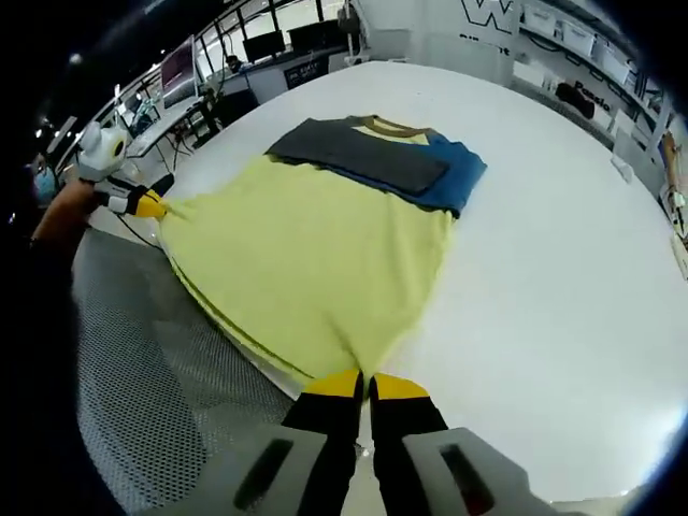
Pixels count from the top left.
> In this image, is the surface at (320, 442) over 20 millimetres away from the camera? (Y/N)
Y
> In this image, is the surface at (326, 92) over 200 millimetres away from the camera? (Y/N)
Y
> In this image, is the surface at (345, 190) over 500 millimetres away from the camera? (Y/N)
N
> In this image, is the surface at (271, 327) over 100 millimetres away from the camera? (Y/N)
Y
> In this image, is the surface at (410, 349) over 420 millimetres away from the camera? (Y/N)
N
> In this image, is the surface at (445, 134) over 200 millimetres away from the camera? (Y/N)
Y
